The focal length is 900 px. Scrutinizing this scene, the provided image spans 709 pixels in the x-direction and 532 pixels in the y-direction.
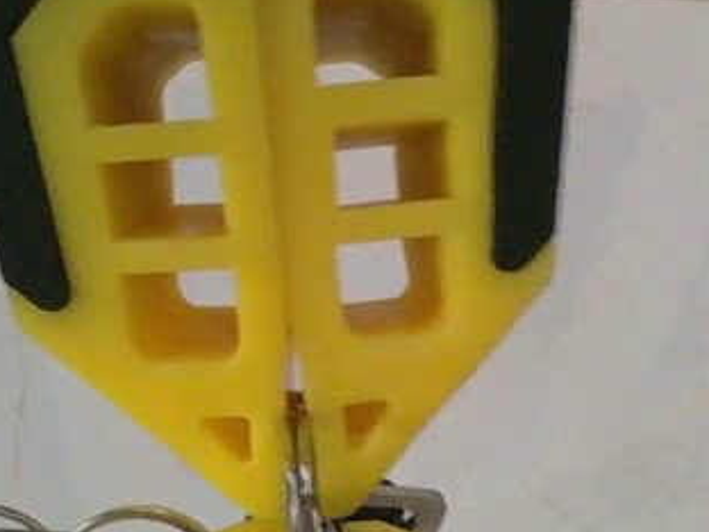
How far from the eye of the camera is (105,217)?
79 millimetres

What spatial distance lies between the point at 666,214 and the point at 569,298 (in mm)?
90

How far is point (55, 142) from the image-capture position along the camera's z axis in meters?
0.07

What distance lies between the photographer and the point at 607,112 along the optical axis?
50.0 cm

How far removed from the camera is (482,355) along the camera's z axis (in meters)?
0.09

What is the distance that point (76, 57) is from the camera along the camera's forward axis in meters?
0.07

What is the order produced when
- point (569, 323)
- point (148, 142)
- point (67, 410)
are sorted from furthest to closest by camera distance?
point (569, 323), point (67, 410), point (148, 142)

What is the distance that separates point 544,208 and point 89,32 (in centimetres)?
4.3

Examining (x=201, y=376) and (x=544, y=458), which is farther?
(x=544, y=458)

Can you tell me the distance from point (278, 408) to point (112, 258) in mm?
23

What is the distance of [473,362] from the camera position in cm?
9.0

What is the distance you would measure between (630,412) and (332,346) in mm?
262

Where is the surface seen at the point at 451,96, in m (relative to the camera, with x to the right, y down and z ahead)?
(0.008, -0.014, 0.076)

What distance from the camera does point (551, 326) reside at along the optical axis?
357 mm

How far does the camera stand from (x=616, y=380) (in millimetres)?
336

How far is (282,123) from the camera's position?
76mm

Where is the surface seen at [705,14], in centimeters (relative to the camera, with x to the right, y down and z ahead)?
(24.5, -17.6, 63.1)

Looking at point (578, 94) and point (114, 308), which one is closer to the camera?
point (114, 308)

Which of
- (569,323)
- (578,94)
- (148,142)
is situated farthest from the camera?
(578,94)

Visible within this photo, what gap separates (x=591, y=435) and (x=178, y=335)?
0.825 feet

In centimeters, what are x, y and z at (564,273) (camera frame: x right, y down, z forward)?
(8.9, 0.3, 38.4)

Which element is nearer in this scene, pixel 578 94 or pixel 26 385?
pixel 26 385
